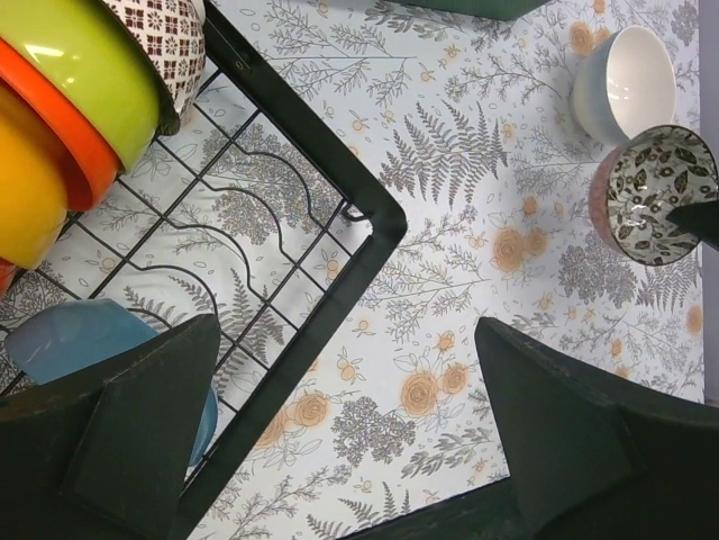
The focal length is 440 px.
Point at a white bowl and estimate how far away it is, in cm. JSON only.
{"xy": [625, 84], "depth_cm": 48.4}
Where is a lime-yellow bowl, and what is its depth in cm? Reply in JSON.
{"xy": [73, 42], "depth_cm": 18.3}
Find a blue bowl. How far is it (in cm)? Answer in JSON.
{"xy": [71, 336], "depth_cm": 20.2}
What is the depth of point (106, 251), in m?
0.291
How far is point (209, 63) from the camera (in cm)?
31.8
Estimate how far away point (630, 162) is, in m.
0.384
